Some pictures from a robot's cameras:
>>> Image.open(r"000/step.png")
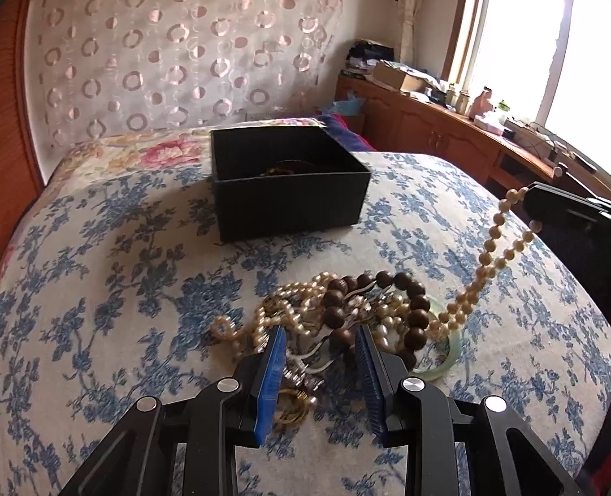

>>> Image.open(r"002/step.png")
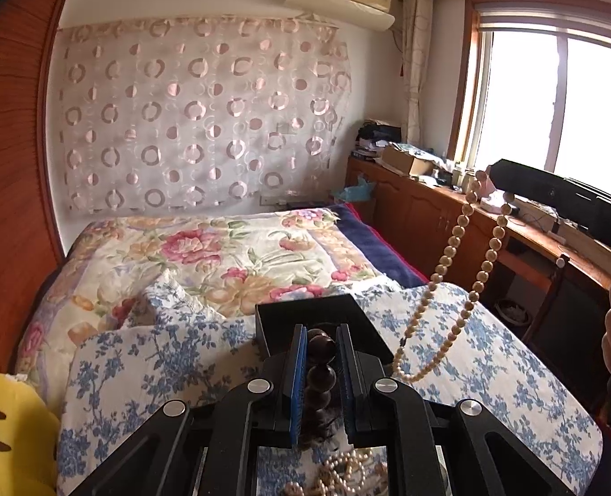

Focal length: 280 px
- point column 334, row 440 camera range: 0.226 m.
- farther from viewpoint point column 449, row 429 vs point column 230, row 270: Point column 230, row 270.
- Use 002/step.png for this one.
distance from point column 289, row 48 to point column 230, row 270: 1.721 m.
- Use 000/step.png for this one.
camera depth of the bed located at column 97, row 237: 0.210 m.
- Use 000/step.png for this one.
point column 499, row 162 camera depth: 1.039 m.
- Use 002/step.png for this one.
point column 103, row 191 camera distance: 1.614 m.
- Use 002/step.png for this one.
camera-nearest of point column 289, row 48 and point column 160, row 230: Point column 160, row 230.
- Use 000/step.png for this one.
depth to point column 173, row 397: 0.125 m.
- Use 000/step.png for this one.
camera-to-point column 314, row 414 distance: 0.129 m.
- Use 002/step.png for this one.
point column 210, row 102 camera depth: 1.675 m.
